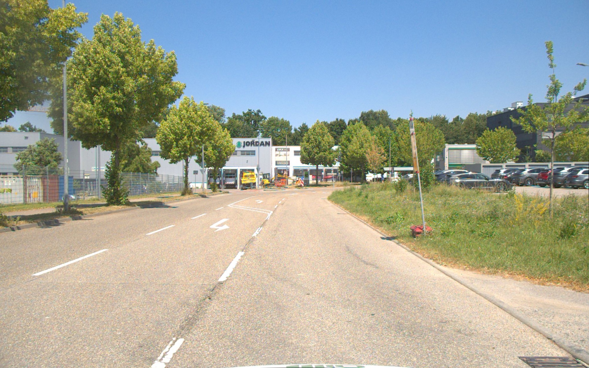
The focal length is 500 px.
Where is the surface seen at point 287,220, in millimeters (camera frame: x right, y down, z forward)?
(-442, 1456, 19362)

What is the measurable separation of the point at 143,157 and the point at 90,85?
5017 centimetres

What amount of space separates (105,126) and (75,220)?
547 centimetres

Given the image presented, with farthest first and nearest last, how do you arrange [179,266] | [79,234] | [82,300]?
[79,234] > [179,266] > [82,300]

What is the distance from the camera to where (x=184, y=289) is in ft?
22.7

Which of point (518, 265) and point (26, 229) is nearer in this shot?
point (518, 265)

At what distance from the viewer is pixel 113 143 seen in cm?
2407

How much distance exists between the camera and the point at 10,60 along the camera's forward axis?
13346mm

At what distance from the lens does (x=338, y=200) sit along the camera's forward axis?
1363 inches

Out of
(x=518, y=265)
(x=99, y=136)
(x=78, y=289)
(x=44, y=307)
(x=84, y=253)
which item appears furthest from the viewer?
(x=99, y=136)

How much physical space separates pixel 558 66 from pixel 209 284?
36.1 ft

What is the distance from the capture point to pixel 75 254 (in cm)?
1002

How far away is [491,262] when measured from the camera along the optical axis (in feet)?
28.4

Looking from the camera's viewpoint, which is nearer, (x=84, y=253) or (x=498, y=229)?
(x=84, y=253)

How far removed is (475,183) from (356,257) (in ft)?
63.6

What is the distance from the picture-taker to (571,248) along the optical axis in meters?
8.58

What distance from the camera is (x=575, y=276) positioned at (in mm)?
7370

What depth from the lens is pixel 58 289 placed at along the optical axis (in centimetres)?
689

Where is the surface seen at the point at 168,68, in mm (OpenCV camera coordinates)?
(-6407, -5253, 24207)

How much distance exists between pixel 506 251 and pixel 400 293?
3637 mm

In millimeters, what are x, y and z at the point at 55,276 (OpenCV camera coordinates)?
(-3791, 1413, 7684)

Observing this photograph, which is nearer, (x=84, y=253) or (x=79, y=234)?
(x=84, y=253)

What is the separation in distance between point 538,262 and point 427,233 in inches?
163
